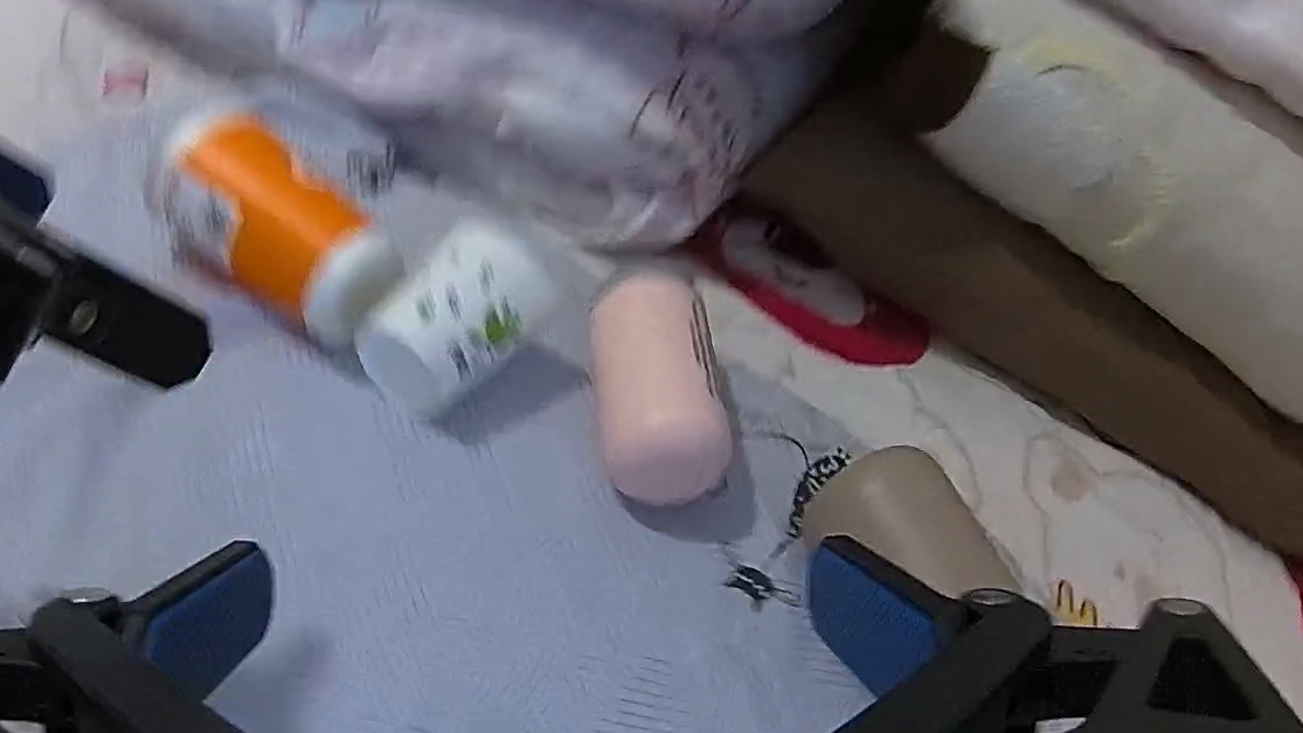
> I'm about to grab the pink bottle near (667, 440). How wide is it? Answer in inches. Tell me briefly.
roughly 2.4in
> Figure out the length of the white paper cup near (479, 297). Answer in inches. Tell me briefly.
around 3.9in
> How far should the jaws open to grab the white paper cup near (479, 297)? Answer in inches. Tell me briefly.
Just about 2.4in.
> Determine the distance from the orange canister near (238, 196) to the white paper cup near (479, 297). Answer in inches. Answer in a sentence.
It's about 5.3in.
> In this picture, how far from the camera is the orange canister near (238, 196)? Answer in inches. Tell me briefly.
16.3in, roughly.
